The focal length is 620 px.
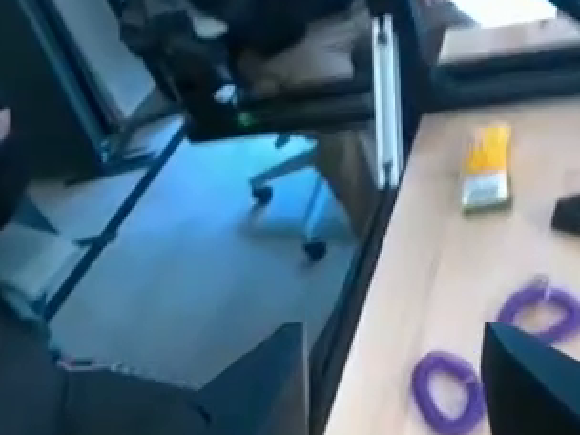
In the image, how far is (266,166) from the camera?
221.1cm

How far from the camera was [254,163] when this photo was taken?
7.447 feet

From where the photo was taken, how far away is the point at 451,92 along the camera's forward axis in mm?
599

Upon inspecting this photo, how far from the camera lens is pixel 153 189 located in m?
2.397

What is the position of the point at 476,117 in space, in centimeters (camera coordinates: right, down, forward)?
(18.0, -9.6, 58.6)

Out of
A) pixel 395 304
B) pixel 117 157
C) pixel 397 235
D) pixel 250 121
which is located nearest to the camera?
pixel 395 304

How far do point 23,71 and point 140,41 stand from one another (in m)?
2.002

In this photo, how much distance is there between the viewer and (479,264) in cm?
44.4

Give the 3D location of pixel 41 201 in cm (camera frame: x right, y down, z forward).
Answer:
(-102.0, -6.5, 266.1)

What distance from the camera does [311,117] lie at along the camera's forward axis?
670 mm

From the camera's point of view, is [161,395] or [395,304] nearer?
[395,304]

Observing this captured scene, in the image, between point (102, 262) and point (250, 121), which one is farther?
point (102, 262)

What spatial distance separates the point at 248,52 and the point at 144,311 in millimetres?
1282

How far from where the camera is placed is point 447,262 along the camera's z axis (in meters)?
0.457

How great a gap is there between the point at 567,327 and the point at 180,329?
1.462 meters

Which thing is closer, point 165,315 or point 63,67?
point 165,315

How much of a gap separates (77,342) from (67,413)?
1158 millimetres

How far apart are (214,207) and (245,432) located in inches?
82.37

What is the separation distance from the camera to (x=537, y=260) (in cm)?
42.6

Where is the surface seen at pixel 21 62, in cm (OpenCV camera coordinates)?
(-99.1, -57.8, 241.8)

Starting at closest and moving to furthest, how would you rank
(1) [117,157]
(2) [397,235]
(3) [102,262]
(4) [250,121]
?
(2) [397,235] < (4) [250,121] < (3) [102,262] < (1) [117,157]

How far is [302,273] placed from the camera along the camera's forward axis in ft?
5.637

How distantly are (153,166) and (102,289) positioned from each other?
0.673 meters
